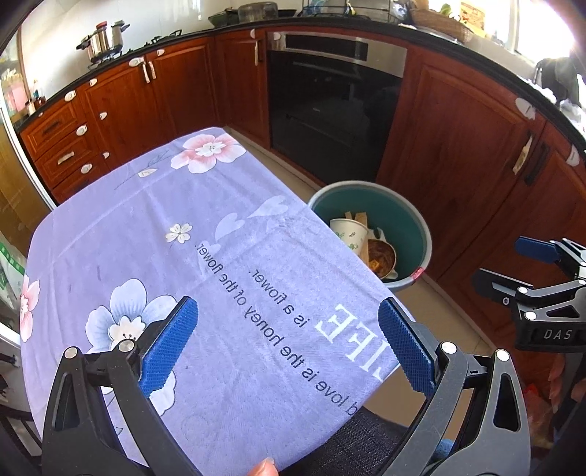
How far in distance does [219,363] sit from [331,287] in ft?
0.466

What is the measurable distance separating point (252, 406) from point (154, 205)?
12.62 inches

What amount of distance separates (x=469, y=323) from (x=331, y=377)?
0.802 metres

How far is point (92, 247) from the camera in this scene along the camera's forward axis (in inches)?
10.60

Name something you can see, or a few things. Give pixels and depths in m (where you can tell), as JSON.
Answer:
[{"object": "purple flowered cloth", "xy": [165, 227], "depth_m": 0.293}, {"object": "pot", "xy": [103, 37]}]

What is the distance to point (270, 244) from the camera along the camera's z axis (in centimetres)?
27.5

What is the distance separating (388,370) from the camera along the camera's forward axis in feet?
0.571

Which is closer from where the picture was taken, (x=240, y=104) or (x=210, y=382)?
(x=210, y=382)

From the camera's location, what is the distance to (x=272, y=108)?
90.8cm

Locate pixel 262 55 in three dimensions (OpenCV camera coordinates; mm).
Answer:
(-100, -764, 712)

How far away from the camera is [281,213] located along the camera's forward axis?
12.02 inches

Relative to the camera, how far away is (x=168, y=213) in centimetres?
31.0

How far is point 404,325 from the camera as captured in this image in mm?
82

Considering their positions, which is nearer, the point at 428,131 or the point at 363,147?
the point at 428,131

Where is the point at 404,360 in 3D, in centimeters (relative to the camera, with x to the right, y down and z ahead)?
(5.1, 5.3, 7.6)

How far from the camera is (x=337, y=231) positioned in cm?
39.2

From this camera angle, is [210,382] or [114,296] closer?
[210,382]

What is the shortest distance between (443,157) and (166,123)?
4.473 feet
